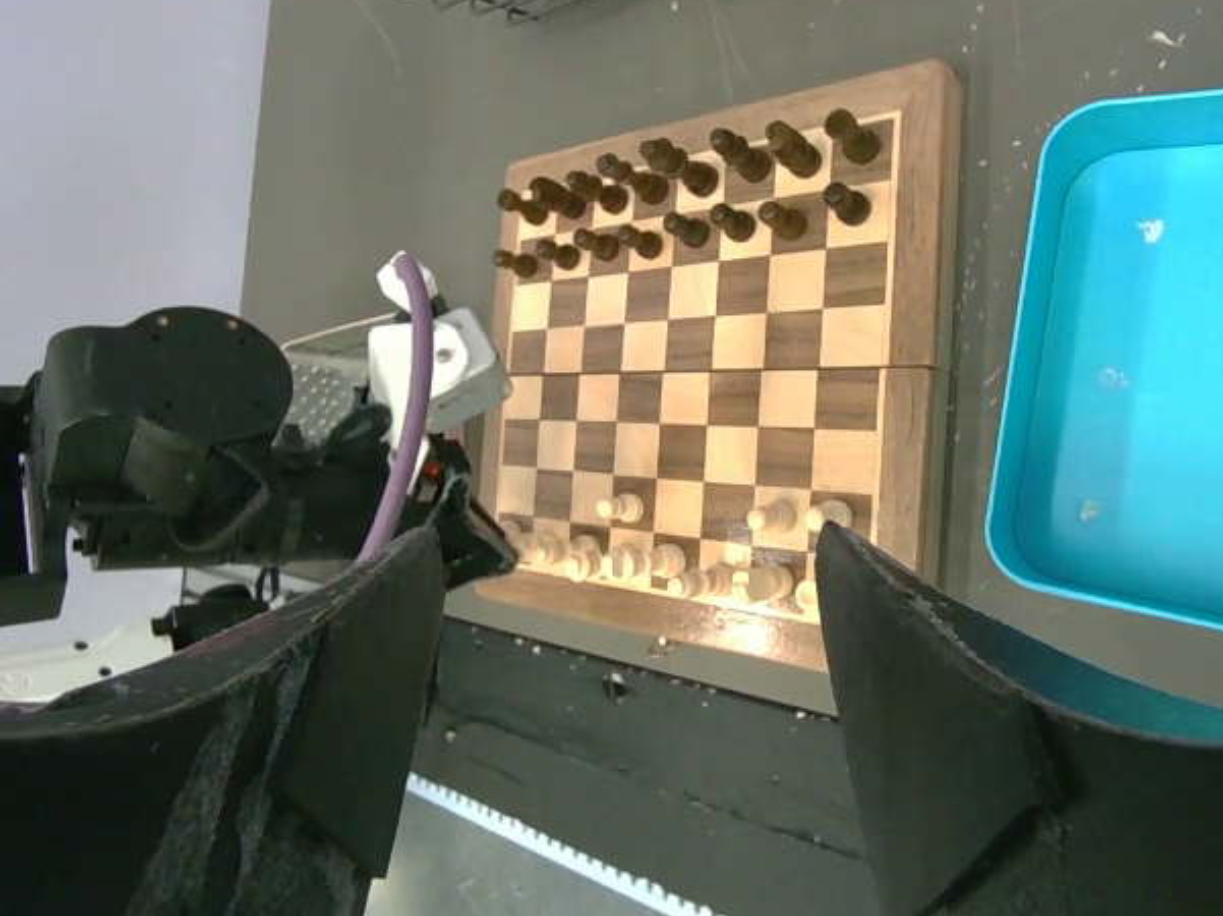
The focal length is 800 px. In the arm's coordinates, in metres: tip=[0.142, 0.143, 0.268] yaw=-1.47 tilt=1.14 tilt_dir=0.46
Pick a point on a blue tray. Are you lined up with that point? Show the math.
Blue tray: pixel (1146, 491)
Going straight down, the gripper lands at: (991, 550)
Error right in the image ≈ 0.063 m
Error up in the image ≈ 0.023 m
Image right, in the arm's axes = (cos(yaw), sin(yaw)) = (cos(-1.47), sin(-1.47)) = (0.101, -0.995)
Image up, in the arm's axes = (-sin(yaw), cos(yaw)) = (0.995, 0.101)
Move = error right × image right + error up × image up = 0.063 × (0.101, -0.995) + 0.023 × (0.995, 0.101) = (0.029, -0.060) m
Target = tip + move = (0.142, 0.143) + (0.029, -0.060) = (0.171, 0.083) m
Length of the move = √(0.029² + (-0.060)²) = 0.067 m
Lined up (within 0.02 m)? 0.067 ≥ 0.02, so no
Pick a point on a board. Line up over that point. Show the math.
Board: pixel (717, 379)
Going straight down, the gripper lands at: (991, 550)
Error right in the image ≈ -0.125 m
Error up in the image ≈ 0.089 m
Image right, in the arm's axes = (cos(yaw), sin(yaw)) = (cos(-1.47), sin(-1.47)) = (0.101, -0.995)
Image up, in the arm's axes = (-sin(yaw), cos(yaw)) = (0.995, 0.101)
Move = error right × image right + error up × image up = -0.125 × (0.101, -0.995) + 0.089 × (0.995, 0.101) = (0.076, 0.133) m
Target = tip + move = (0.142, 0.143) + (0.076, 0.133) = (0.218, 0.276) m
Length of the move = √(0.076² + 0.133²) = 0.153 m
Lined up before the move (within 0.02 m)? 0.153 ≥ 0.02, so no
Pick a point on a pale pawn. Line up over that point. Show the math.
Pale pawn: pixel (776, 516)
Going straight down, the gripper lands at: (991, 550)
Error right in the image ≈ -0.090 m
Error up in the image ≈ 0.016 m
Image right, in the arm's axes = (cos(yaw), sin(yaw)) = (cos(-1.47), sin(-1.47)) = (0.101, -0.995)
Image up, in the arm's axes = (-sin(yaw), cos(yaw)) = (0.995, 0.101)
Move = error right × image right + error up × image up = -0.090 × (0.101, -0.995) + 0.016 × (0.995, 0.101) = (0.007, 0.091) m
Target = tip + move = (0.142, 0.143) + (0.007, 0.091) = (0.149, 0.234) m
Length of the move = √(0.007² + 0.091²) = 0.091 m
Lined up before the move (within 0.02 m)? 0.091 ≥ 0.02, so no
